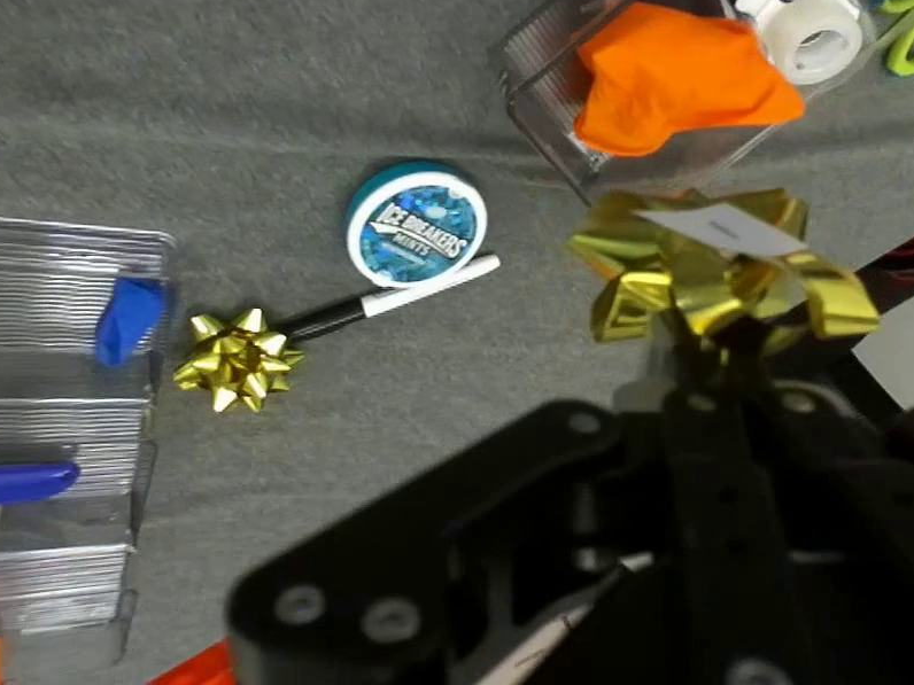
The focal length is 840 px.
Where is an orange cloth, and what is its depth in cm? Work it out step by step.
Pixel: (684, 75)
Endpoints: (663, 7), (691, 128)
Size in pixels = sqrt((691 - 663)**2 + (128 - 7)**2) = 124 px
Real size ~ 6.0 cm
Depth = focal length * real size / size in pixels = 840 * 6.0 / 124 = 40.6 cm
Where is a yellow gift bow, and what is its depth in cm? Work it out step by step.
Pixel: (240, 359)
Endpoints: (191, 328), (283, 390)
Size in pixels = sqrt((283 - 191)**2 + (390 - 328)**2) = 111 px
Real size ~ 6.3 cm
Depth = focal length * real size / size in pixels = 840 * 6.3 / 111 = 47.7 cm
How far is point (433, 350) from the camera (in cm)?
56.1
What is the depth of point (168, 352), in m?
0.473
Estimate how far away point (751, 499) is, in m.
0.096
